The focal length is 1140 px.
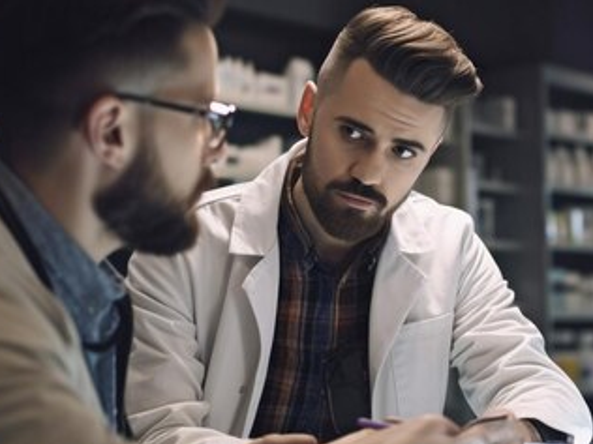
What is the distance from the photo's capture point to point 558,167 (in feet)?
22.3

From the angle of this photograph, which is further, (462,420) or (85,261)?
(462,420)

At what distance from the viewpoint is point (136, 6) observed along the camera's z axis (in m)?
1.10

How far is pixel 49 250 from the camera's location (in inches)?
43.4

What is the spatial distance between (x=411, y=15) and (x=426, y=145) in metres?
0.25

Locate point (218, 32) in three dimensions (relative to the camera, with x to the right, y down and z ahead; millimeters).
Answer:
(-361, -883, 5320)

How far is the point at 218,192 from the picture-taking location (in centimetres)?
215

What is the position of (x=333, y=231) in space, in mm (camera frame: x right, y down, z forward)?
(65, 17, 2025)

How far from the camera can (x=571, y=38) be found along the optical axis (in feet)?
22.8

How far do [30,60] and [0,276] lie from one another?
24 cm

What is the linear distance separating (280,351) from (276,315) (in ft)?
0.21

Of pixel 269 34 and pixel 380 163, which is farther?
pixel 269 34

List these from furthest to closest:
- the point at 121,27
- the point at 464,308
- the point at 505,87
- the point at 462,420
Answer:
the point at 505,87 → the point at 462,420 → the point at 464,308 → the point at 121,27

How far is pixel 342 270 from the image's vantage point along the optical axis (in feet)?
6.93

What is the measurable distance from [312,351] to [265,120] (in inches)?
136

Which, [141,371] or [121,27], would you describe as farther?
[141,371]

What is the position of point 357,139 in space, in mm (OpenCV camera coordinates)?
(107, -144, 1979)

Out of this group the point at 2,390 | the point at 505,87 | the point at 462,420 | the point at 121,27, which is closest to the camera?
the point at 2,390

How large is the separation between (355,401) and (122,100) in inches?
41.0

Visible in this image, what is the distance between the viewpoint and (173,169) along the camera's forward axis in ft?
3.84

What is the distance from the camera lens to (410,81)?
6.35ft

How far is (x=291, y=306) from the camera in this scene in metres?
2.05

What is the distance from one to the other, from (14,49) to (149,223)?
0.71 ft
